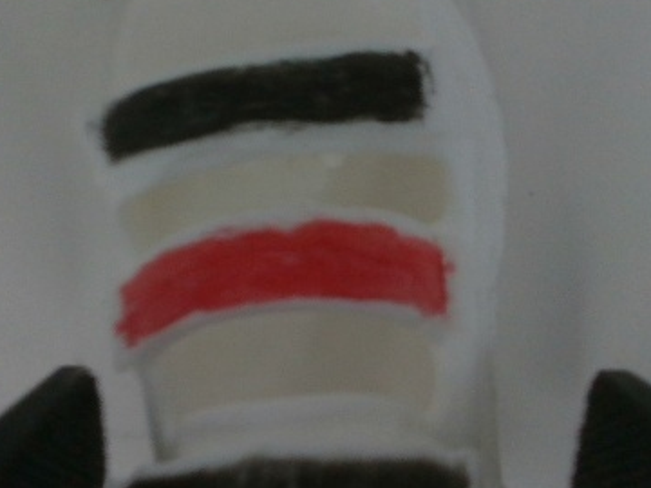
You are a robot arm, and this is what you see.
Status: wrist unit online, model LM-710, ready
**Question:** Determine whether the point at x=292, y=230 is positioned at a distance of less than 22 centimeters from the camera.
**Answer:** yes

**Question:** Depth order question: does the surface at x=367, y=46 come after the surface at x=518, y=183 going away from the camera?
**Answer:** no

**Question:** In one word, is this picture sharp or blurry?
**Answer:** Blurry

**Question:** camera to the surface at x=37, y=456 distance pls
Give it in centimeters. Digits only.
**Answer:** 9.5

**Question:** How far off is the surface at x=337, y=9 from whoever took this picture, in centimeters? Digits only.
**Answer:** 11.5

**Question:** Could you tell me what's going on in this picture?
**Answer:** A pale object with a rounded top and black, red and beige bands is seen against a plain whitish surface. Dark gripper fingertips show at the lower left and lower right edges. I can't tell for sure what the banded object is.

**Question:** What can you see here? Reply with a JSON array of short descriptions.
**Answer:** ["pale rounded object with black, red and beige bands", "plain whitish surface", "two dark gripper fingertips"]

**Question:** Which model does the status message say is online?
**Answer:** LM-710

